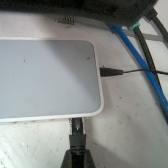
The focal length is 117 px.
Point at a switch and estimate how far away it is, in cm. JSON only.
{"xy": [34, 80], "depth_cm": 9.6}
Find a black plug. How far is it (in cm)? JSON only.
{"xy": [76, 141], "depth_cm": 8.7}
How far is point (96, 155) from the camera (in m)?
0.109
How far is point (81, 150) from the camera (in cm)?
8.8
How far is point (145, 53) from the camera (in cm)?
14.1
